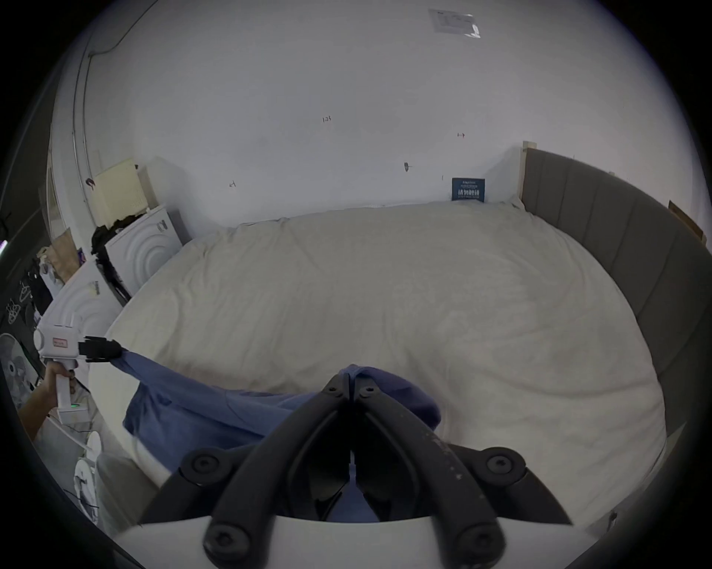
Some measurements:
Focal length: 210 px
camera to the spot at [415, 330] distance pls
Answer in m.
It's 0.365 m away.
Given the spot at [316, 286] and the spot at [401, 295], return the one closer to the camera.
I'd say the spot at [401, 295].
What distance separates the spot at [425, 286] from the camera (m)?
It's about 0.451 m away.
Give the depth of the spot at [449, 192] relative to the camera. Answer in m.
0.923 m or so.
